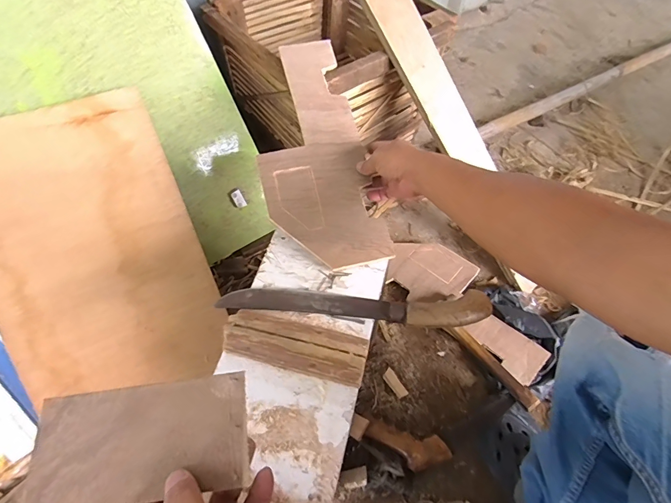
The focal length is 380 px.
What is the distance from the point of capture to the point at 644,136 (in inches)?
44.28

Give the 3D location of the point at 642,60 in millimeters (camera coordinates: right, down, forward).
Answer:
(1073, -669, 1323)

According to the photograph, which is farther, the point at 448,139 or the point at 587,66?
the point at 587,66

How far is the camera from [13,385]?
0.660 metres

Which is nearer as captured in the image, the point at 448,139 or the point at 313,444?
the point at 313,444

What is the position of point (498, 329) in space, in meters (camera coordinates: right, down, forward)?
(0.328, 0.158, 0.763)

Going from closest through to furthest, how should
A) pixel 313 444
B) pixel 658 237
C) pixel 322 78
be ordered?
pixel 658 237 → pixel 313 444 → pixel 322 78

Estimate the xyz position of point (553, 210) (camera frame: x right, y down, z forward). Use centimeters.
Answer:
(18.5, -3.5, 32.2)

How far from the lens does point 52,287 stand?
61.1 centimetres

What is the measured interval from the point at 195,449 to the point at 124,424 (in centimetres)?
6.1

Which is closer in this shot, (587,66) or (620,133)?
(620,133)

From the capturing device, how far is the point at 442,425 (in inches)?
28.04

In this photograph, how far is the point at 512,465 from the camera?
24.74 inches

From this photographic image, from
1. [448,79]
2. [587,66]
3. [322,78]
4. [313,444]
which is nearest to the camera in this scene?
[313,444]

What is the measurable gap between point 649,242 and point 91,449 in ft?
1.395

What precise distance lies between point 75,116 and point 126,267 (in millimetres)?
256

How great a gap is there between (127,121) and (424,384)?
724mm

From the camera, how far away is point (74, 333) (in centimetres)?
61.9

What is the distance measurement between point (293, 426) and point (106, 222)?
0.468 meters

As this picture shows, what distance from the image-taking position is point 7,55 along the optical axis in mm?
576

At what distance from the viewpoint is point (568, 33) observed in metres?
1.375

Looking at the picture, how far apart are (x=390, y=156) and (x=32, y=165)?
568mm

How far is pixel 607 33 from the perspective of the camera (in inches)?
54.69
